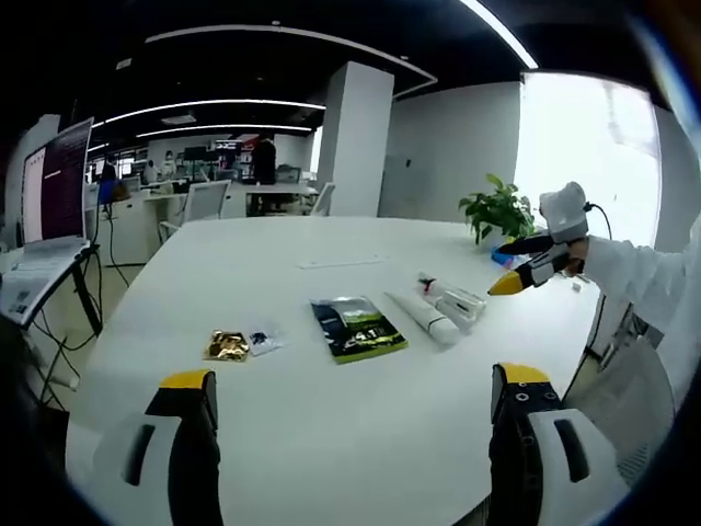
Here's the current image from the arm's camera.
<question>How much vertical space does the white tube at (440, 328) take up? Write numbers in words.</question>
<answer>Three centimetres</answer>
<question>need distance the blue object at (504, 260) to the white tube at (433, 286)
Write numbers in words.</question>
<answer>Fifty-two centimetres</answer>
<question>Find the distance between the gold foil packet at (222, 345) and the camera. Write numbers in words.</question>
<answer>Twenty-eight centimetres</answer>
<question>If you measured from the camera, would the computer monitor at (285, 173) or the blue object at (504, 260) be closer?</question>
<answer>The blue object</answer>
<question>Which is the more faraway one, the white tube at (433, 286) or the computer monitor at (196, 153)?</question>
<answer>The computer monitor</answer>
